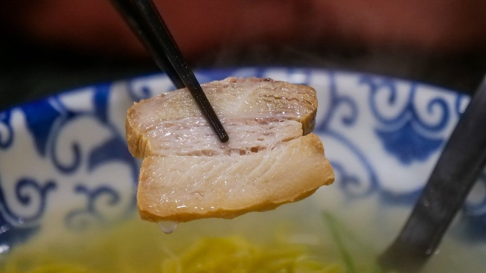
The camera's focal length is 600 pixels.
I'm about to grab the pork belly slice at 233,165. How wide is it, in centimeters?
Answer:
About 5.5 centimeters, judging by the image.
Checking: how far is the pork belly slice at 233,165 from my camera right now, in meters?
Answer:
I'd say 0.186 meters.
